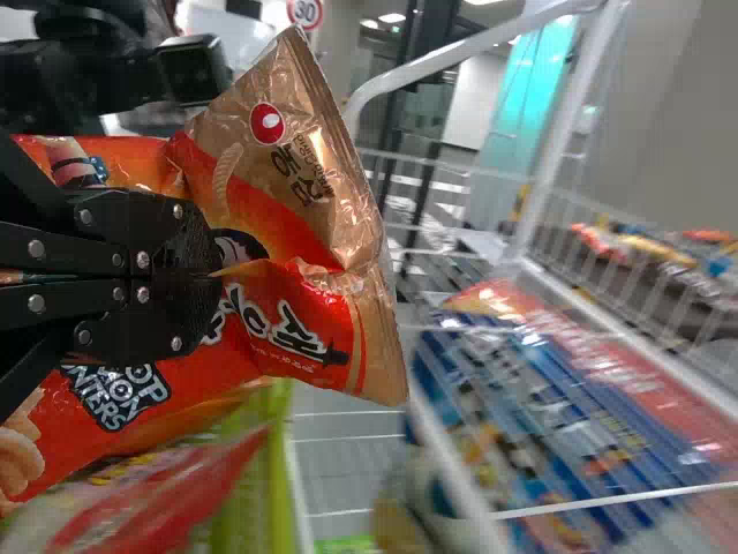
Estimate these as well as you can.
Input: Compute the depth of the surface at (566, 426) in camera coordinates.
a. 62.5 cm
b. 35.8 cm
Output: b. 35.8 cm
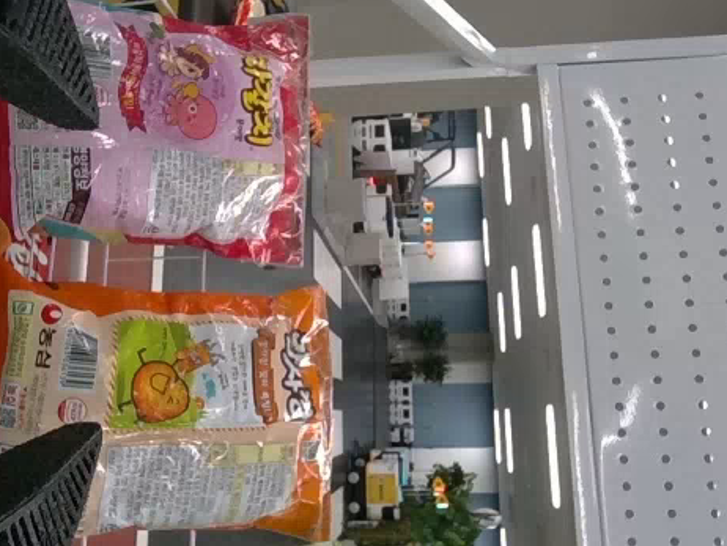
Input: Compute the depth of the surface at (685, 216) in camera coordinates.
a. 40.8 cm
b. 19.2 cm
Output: a. 40.8 cm
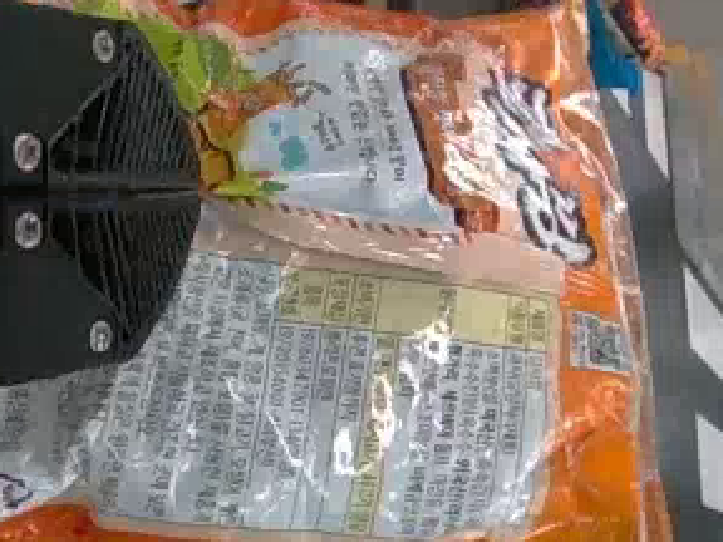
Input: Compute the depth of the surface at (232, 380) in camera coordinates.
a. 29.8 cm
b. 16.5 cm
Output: b. 16.5 cm
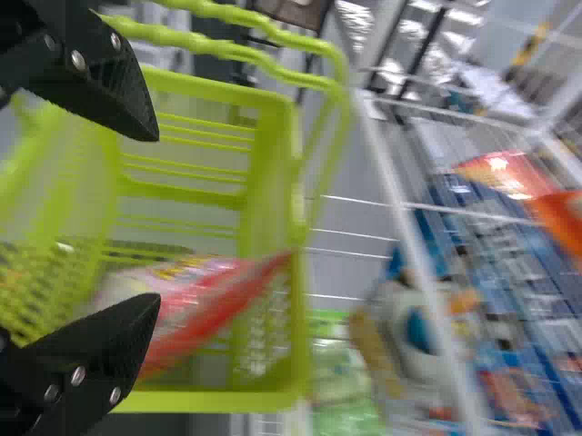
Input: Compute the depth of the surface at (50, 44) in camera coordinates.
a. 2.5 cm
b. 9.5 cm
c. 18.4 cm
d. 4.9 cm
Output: b. 9.5 cm
